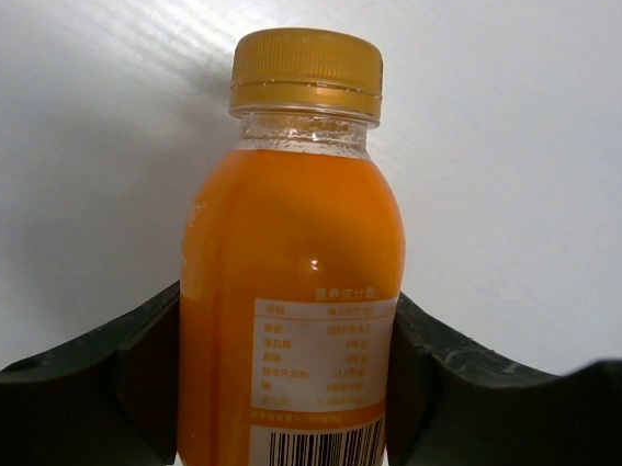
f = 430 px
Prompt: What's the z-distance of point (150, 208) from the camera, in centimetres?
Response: 17.2 centimetres

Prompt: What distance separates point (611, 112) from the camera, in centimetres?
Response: 23.5 centimetres

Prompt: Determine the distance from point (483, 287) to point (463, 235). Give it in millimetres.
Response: 38 millimetres

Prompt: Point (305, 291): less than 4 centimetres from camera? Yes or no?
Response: no

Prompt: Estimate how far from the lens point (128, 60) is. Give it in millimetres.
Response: 154 millimetres

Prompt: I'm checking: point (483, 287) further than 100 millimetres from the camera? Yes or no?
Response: yes

